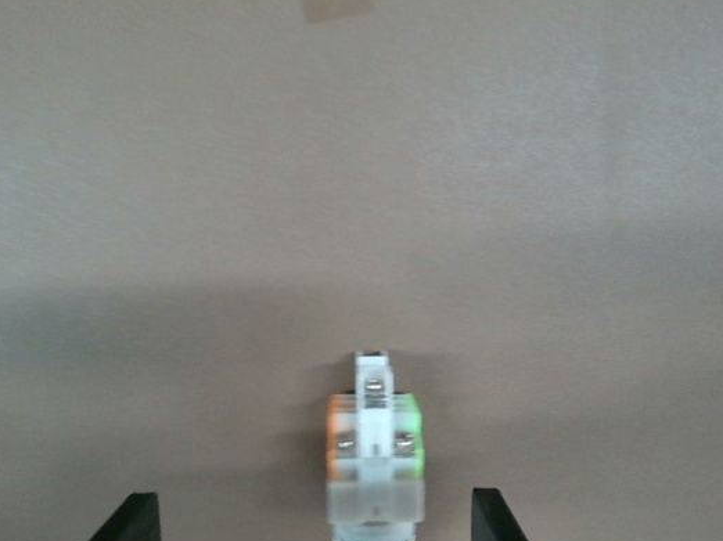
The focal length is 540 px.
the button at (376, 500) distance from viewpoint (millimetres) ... 165
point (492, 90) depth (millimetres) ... 192
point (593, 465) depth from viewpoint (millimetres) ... 205
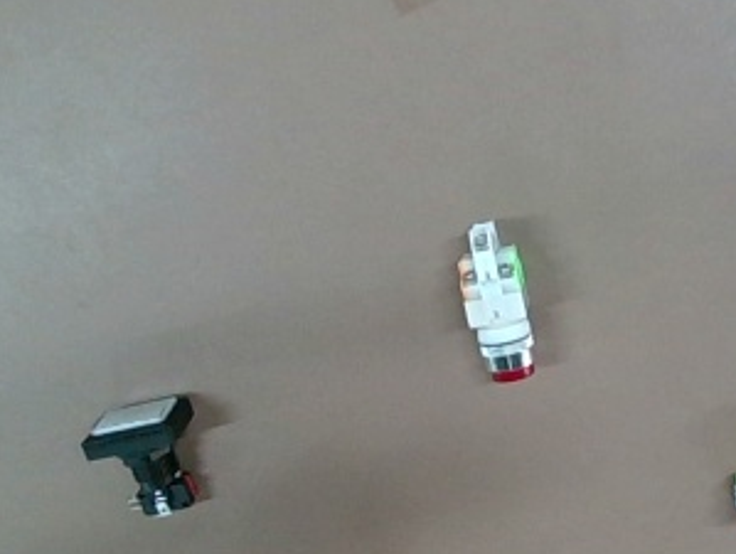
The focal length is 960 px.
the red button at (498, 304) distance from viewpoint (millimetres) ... 481
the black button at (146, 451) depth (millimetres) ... 538
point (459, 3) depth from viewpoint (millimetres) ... 492
